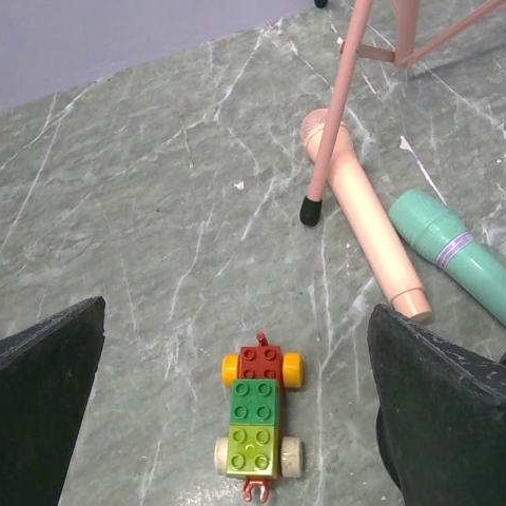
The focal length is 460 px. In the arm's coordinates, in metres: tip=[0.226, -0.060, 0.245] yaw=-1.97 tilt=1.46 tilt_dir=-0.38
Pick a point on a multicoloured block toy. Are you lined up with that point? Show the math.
Multicoloured block toy: at (256, 455)
Where the gripper would land if lowered vertically: (295, 438)
Offset right in the picture: about -0.024 m
Offset up in the picture: about -0.015 m
Picture right, in the arm's axes = (cos(yaw), sin(yaw)) = (cos(-1.97), sin(-1.97)) = (-0.389, -0.921)
Picture up, in the arm's axes = (-sin(yaw), cos(yaw)) = (0.921, -0.389)
Move = offset right * picture right + offset up * picture up = -0.024 * (-0.389, -0.921) + (-0.015) * (0.921, -0.389) = (-0.004, 0.028) m
New position = tip + move = (0.226, -0.060) + (-0.004, 0.028) = (0.222, -0.032) m
Length of the move = sqrt((-0.004)^2 + 0.028^2) = 0.028 m
Lined up (within 0.02 m)? 0.028 >= 0.02, so no
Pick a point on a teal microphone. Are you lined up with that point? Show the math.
Teal microphone: at (430, 227)
Where the gripper would land if lowered vertically: (295, 438)
Offset right in the picture: about 0.120 m
Offset up in the picture: about 0.157 m
Picture right, in the arm's axes = (cos(yaw), sin(yaw)) = (cos(-1.97), sin(-1.97)) = (-0.389, -0.921)
Picture up, in the arm's axes = (-sin(yaw), cos(yaw)) = (0.921, -0.389)
Move = offset right * picture right + offset up * picture up = 0.120 * (-0.389, -0.921) + 0.157 * (0.921, -0.389) = (0.098, -0.172) m
New position = tip + move = (0.226, -0.060) + (0.098, -0.172) = (0.324, -0.232) m
Length of the move = sqrt(0.098^2 + (-0.172)^2) = 0.198 m
Lined up (within 0.02 m)? 0.198 >= 0.02, so no
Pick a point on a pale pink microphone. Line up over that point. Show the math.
Pale pink microphone: at (349, 183)
Where the gripper would land if lowered vertically: (295, 438)
Offset right in the picture: about 0.060 m
Offset up in the picture: about 0.215 m
Picture right, in the arm's axes = (cos(yaw), sin(yaw)) = (cos(-1.97), sin(-1.97)) = (-0.389, -0.921)
Picture up, in the arm's axes = (-sin(yaw), cos(yaw)) = (0.921, -0.389)
Move = offset right * picture right + offset up * picture up = 0.060 * (-0.389, -0.921) + 0.215 * (0.921, -0.389) = (0.175, -0.139) m
New position = tip + move = (0.226, -0.060) + (0.175, -0.139) = (0.401, -0.199) m
Length of the move = sqrt(0.175^2 + (-0.139)^2) = 0.223 m
Lined up already (within 0.02 m)? 0.223 >= 0.02, so no
